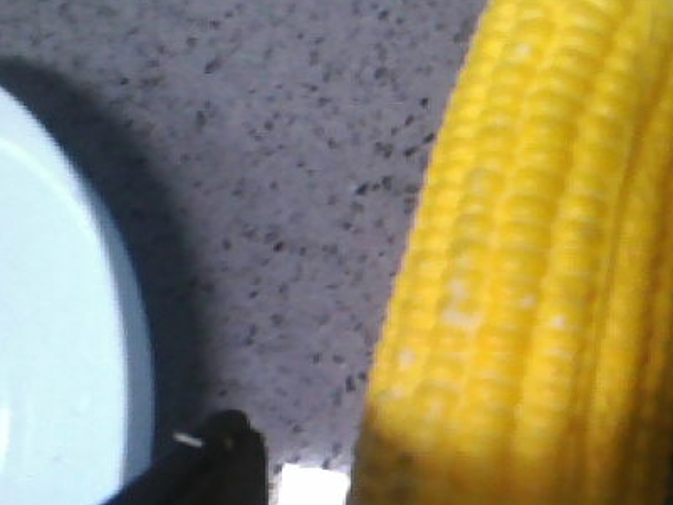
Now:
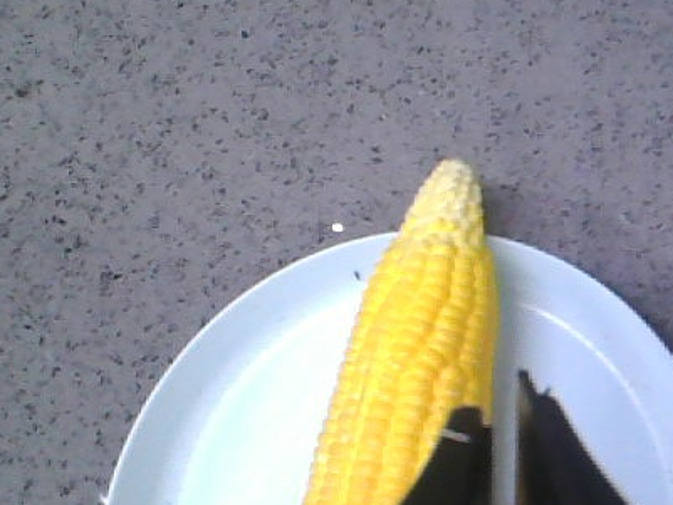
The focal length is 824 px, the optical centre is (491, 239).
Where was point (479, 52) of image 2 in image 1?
out of view
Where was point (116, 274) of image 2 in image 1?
out of view
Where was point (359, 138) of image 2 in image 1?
out of view
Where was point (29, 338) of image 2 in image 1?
out of view
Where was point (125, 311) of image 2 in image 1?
out of view
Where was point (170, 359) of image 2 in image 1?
out of view
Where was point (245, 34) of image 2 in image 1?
out of view
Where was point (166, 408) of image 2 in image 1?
out of view
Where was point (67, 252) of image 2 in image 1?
out of view
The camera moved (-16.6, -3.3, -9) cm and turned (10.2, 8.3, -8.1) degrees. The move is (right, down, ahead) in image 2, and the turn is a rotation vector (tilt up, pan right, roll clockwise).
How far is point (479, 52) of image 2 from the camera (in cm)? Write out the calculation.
In image 1: out of view, so can't triangulate
Depth by eye ≈ 32.1 cm
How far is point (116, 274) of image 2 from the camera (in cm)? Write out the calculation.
In image 1: out of view, so can't triangulate
Depth by eye ≈ 29.9 cm
